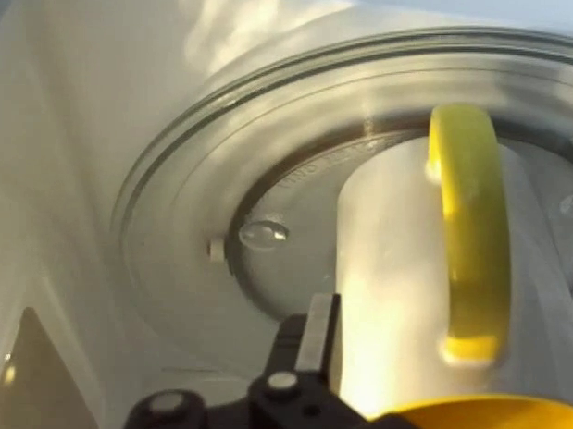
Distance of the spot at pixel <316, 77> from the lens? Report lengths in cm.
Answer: 20.7 cm
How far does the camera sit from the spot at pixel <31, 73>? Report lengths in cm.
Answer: 19.5 cm
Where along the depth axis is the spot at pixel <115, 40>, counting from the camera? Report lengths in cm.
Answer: 20.6 cm
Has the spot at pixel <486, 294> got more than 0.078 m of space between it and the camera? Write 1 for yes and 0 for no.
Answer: 1
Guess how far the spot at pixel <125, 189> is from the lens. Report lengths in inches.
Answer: 9.6 in
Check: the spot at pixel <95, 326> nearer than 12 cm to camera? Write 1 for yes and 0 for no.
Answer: 0
